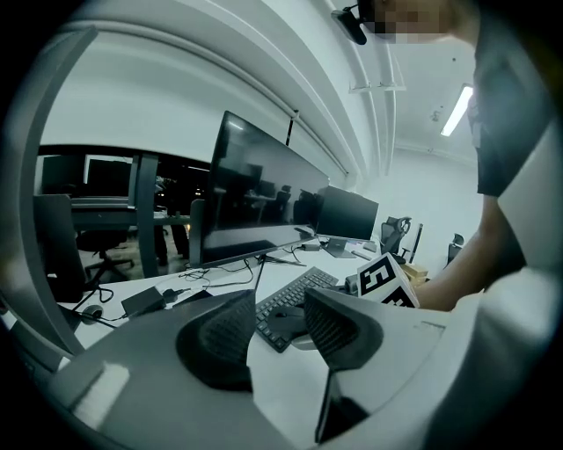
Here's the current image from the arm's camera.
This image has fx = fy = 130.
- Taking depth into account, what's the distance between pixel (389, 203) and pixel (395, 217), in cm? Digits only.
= 35.6
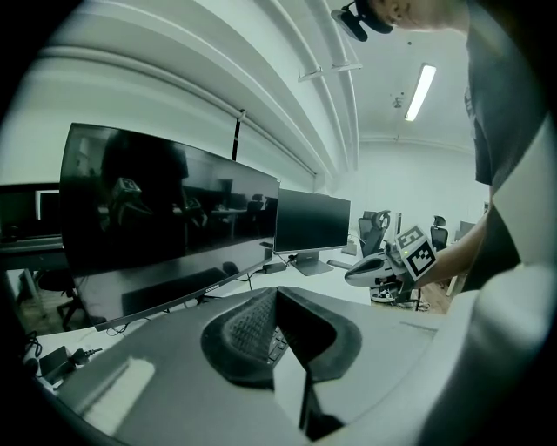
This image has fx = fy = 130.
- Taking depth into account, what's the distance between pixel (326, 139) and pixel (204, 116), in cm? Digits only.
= 165.0
